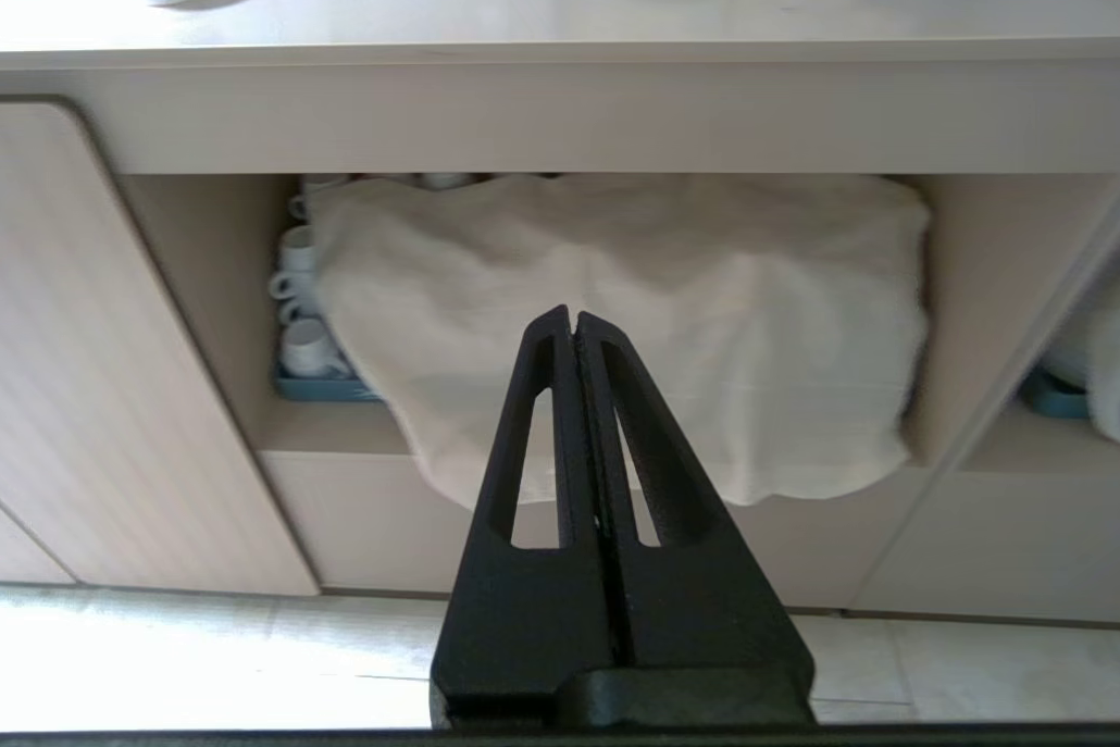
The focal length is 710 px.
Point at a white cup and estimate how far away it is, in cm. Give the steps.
Pixel: (310, 357)
Edge pixels: (316, 320), (316, 377)
Size in the image = 377 - 320 = 57 px
Real size ≈ 7.4 cm
Distance from the camera = focal length · real size / size in the image = 710 · 7.4 / 57 = 92.2 cm
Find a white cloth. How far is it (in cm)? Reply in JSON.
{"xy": [750, 272], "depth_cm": 76.1}
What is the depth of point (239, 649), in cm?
111.8
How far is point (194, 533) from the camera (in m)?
1.01
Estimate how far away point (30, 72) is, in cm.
53.2
